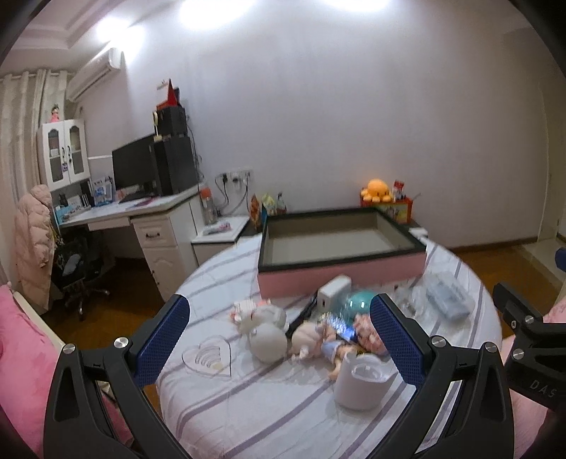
(1) please estimate depth for point column 225, row 410
Answer in m. Answer in a sentence.
Solution: That's 0.156 meters.
(2) How far is it from point column 286, row 61 over to point column 311, row 72 in m? Tell me briefly.
Solution: About 0.189 meters apart.
(3) Tell me if point column 368, row 243 is nearer to the camera than 0.21 meters.
Solution: Nope
(4) How much is the distance from point column 222, row 73 to point column 225, row 410 in m? Answer in a sentence.
Solution: It comes to 1.681 meters.
(5) What's the distance from my viewpoint to point column 311, row 72 in m? Tell me briefly.
Solution: Roughly 1.136 meters.
(6) what depth is point column 230, row 179 at
Answer in m. Answer in a sentence.
Solution: It's roughly 1.480 meters from the lens.
(7) Depth to point column 254, row 108, please. Answer in m. Answer in a sentence.
Solution: It's roughly 1.274 meters from the lens.
